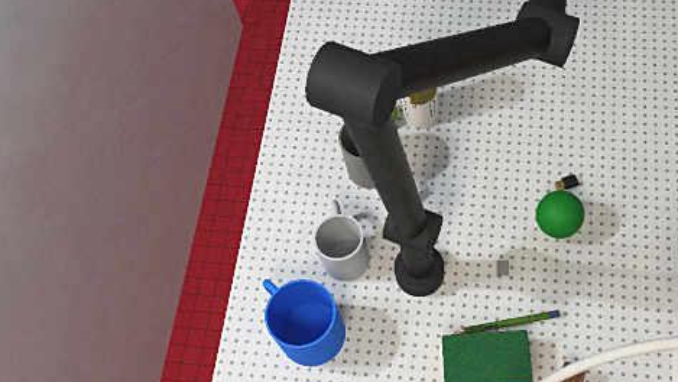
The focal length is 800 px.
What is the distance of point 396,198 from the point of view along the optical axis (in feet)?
2.652

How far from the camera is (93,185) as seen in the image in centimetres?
141.8

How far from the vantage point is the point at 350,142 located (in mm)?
1173

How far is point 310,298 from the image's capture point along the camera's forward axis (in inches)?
42.74

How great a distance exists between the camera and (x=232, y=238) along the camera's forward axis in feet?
6.123

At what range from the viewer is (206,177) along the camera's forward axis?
1.939 metres

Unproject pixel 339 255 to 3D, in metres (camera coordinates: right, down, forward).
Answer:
(0.000, 0.091, 1.130)

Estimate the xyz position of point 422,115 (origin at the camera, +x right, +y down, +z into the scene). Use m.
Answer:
(0.123, -0.111, 1.175)

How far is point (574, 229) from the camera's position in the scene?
105.4 cm

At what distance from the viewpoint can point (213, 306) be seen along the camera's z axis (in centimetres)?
179.6

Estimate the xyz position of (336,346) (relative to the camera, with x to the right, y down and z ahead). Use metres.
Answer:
(-0.004, 0.205, 1.046)

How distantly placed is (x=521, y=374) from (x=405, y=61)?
50.9 cm

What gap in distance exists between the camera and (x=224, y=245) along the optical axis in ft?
6.104
